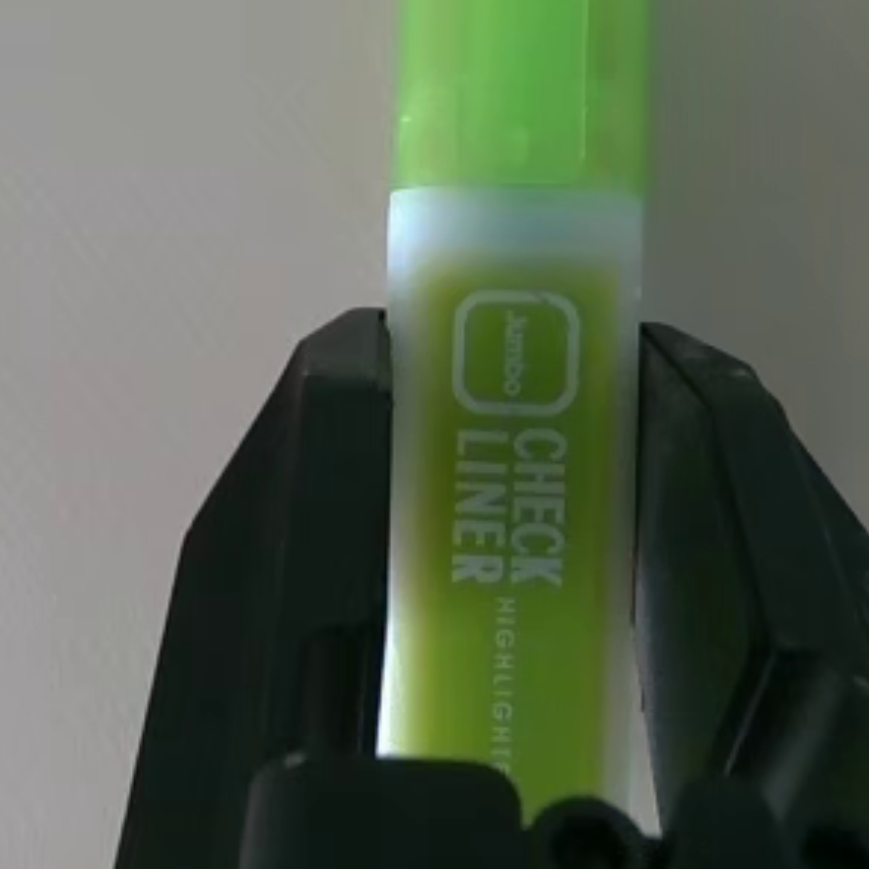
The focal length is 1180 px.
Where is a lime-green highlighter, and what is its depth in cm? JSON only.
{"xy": [518, 208], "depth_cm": 10.3}
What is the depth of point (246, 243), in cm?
13.2
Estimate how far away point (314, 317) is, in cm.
13.0
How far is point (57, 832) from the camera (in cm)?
13.0
